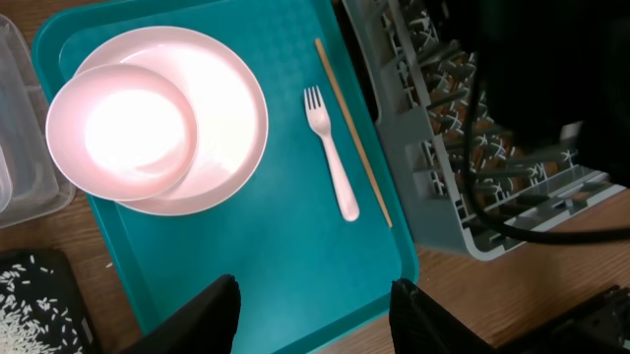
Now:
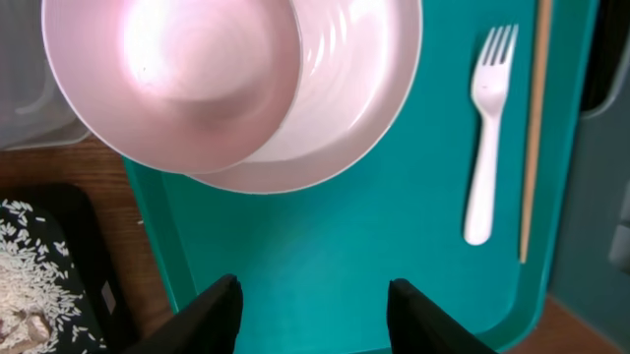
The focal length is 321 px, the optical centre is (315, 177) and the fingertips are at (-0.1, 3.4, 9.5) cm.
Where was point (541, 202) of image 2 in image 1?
[380, 180]
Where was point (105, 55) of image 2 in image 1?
[80, 148]
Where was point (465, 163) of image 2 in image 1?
[323, 166]
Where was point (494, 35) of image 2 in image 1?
[307, 93]
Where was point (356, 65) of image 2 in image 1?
[236, 127]
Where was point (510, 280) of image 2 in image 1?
[390, 242]
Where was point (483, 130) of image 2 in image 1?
[324, 144]
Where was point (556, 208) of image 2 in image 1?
[389, 181]
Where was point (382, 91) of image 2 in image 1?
[255, 137]
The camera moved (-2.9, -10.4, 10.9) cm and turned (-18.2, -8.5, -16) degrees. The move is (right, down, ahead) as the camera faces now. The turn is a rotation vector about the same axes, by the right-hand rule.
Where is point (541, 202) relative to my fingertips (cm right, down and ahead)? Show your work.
Match in image 1: (380, 180)
Lens distortion: small
Without the rotation = (380, 180) rotated by (18.2, 8.5, 16) degrees = (446, 101)
Shift in y = 101 − 202 = -101 px
Pixels from centre = 101 − 177 = -76 px
Depth = (focal length × move down − pixels from centre × move ahead) / shift = (321 × (-10.4) − (-76) × 10.9) / (-101) = (-3338.4 − (-828.4)) / (-101) = -2510 / (-101) = 24.9 cm
Right of the camera ≈ 17.8 cm
Down from the camera ≈ 1.9 cm
Offset = (right, down, depth) − fingertips = (17.8, 1.9, 24.9) − (-0.1, 3.4, 9.5) = (17.9, -1.5, 15.4) cm
Would closing now pinch that exact spot? no
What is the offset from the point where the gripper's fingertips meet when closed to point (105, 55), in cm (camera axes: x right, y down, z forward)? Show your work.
Match in image 1: (80, 148)
Lens distortion: small
Without the rotation = (80, 148) rotated by (18.2, 8.5, 16) degrees = (156, -14)
Shift in y = -14 − 55 = -69 px
Pixels from centre = -14 − 177 = -191 px
Depth = (focal length × move down − pixels from centre × move ahead) / shift = (321 × (-10.4) − (-191) × 10.9) / (-69) = (-3338.4 − (-2081.9)) / (-69) = -1256.5 / (-69) = 18.2 cm
Right of the camera ≈ -12.0 cm
Down from the camera ≈ -7.1 cm
Offset = (right, down, depth) − fingertips = (-12.0, -7.1, 18.2) − (-0.1, 3.4, 9.5) = (-11.9, -10.5, 8.7) cm
Would closing now pinch that exact spot? no
